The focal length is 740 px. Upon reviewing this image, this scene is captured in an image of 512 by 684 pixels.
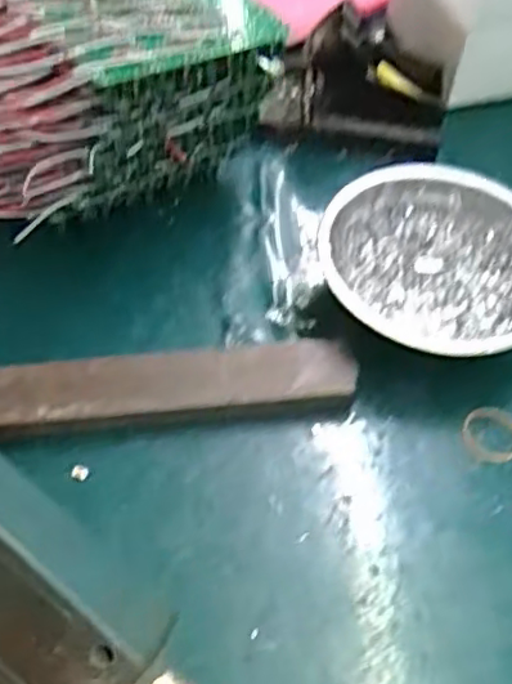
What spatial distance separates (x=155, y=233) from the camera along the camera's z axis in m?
0.443

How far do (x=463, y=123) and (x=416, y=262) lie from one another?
122 mm

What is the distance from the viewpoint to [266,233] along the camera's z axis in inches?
17.55

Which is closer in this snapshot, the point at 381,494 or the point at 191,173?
the point at 381,494

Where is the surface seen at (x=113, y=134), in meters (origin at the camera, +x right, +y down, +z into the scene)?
(-0.073, -0.105, 0.387)

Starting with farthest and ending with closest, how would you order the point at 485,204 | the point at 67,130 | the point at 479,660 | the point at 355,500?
the point at 485,204
the point at 67,130
the point at 355,500
the point at 479,660

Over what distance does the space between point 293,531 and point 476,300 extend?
0.167 meters

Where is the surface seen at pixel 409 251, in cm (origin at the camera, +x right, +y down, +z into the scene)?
(8.8, -5.1, 43.4)

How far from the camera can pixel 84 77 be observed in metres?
0.347

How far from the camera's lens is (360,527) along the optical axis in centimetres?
33.5

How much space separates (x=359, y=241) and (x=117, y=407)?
168mm

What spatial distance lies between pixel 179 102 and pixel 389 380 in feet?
0.594

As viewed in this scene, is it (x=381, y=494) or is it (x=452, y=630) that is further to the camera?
(x=381, y=494)

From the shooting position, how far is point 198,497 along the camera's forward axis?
34.2 centimetres

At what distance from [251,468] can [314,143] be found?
8.98 inches

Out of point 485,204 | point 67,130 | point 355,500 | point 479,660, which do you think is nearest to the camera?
point 479,660

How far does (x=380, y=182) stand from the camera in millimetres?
420

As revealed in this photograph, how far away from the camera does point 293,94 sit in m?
0.519

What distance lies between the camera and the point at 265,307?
1.361 feet

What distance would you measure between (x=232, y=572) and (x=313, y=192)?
0.794 feet

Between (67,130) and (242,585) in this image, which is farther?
(67,130)

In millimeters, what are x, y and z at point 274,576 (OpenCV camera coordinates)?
(8, 104, 320)

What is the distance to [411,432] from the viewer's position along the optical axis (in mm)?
370
